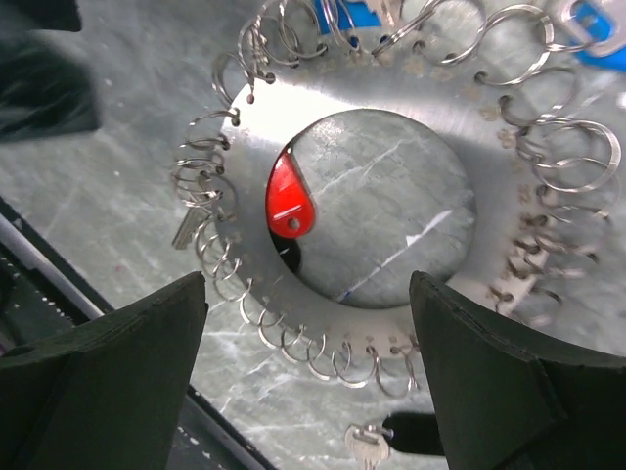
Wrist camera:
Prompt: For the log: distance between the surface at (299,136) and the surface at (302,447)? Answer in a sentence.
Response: Measured in 3D, the distance from the surface at (299,136) to the surface at (302,447) is 182 millimeters.

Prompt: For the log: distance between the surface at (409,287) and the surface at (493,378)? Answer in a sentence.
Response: Measured in 3D, the distance from the surface at (409,287) to the surface at (493,378) is 90 millimeters.

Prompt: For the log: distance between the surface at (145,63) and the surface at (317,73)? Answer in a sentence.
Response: Measured in 3D, the distance from the surface at (145,63) to the surface at (317,73) is 82 millimeters.

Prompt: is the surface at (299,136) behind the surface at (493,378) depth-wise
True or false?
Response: true

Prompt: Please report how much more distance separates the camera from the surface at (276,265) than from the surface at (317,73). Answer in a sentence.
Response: The distance from the camera to the surface at (276,265) exceeds that to the surface at (317,73) by 36 millimeters.

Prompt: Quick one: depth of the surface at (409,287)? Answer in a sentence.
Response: In camera coordinates, the surface at (409,287) has a depth of 168 millimeters.

